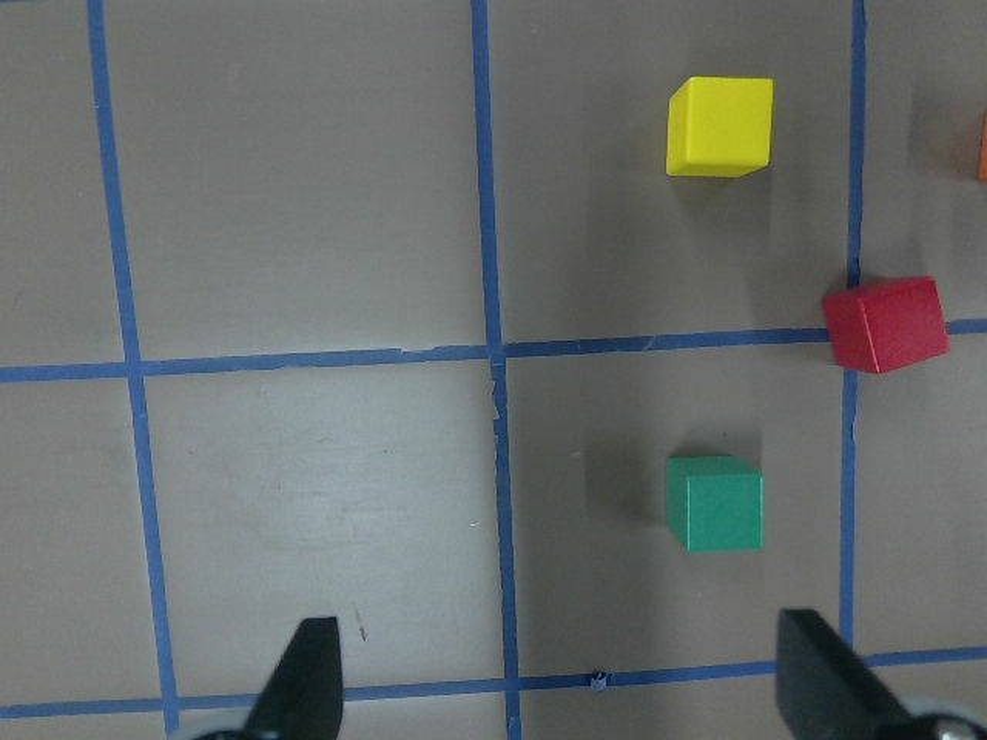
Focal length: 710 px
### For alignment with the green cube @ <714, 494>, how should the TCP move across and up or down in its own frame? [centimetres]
12.4 centimeters right, 5.0 centimeters down.

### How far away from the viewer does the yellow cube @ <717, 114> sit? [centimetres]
Around 41.7 centimeters.

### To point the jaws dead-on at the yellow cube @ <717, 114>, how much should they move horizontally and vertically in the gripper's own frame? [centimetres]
11.6 centimeters right, 18.0 centimeters up.

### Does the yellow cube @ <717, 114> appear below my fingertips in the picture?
No.

